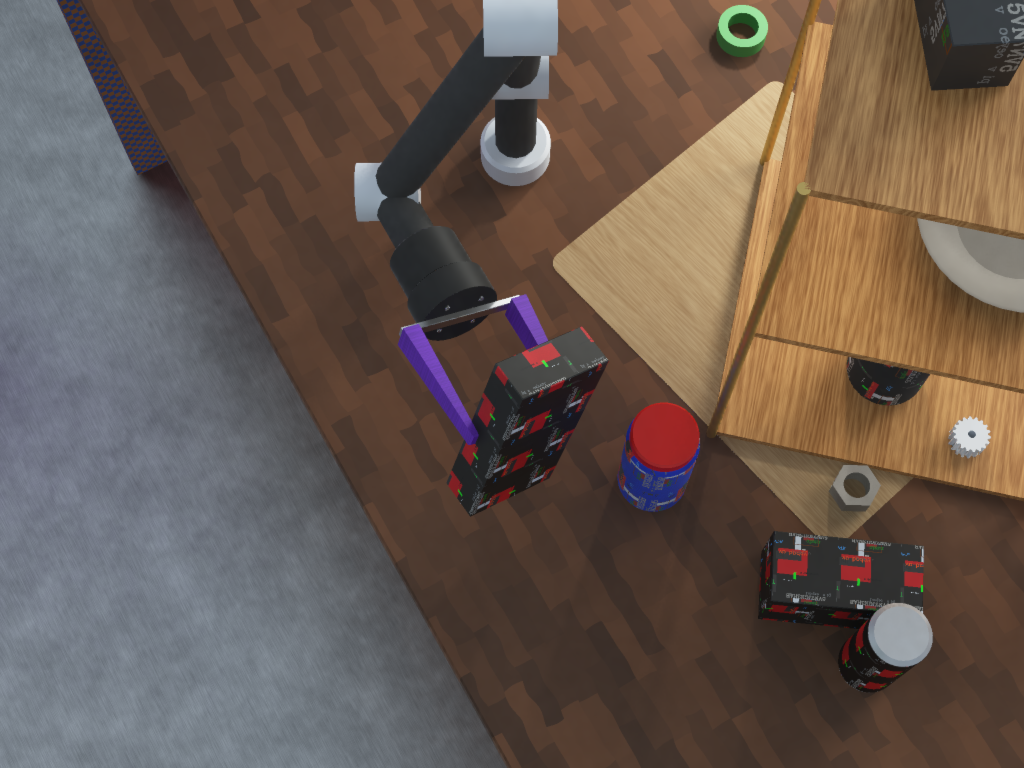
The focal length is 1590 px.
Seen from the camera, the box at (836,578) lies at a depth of 1.4 m.
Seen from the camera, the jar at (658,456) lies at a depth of 1.4 m.
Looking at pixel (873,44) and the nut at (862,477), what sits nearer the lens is pixel (873,44).
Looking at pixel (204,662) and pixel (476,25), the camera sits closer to pixel (476,25).
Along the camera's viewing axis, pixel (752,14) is 1.6 m out.
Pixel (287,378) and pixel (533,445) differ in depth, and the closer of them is pixel (533,445).
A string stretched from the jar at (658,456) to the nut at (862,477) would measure 0.2 m.
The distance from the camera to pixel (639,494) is 1.4 m.
